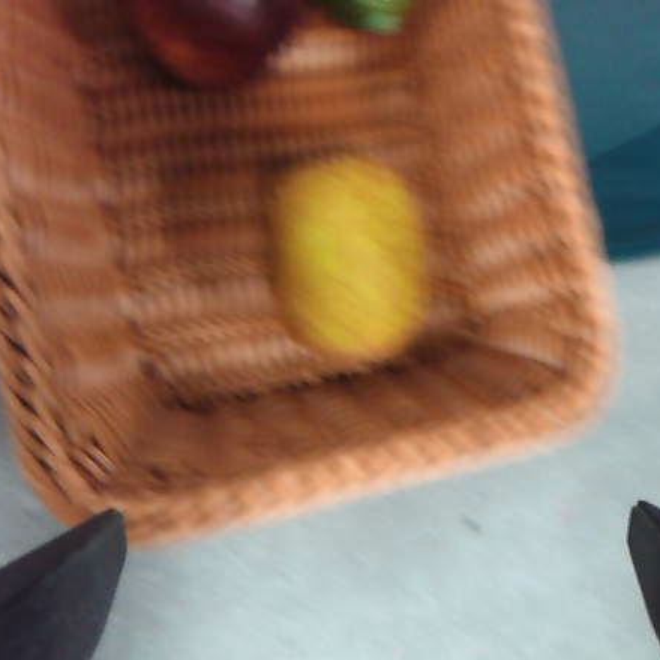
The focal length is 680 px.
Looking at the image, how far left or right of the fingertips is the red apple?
Left: 0.056 meters
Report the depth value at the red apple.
0.225 meters
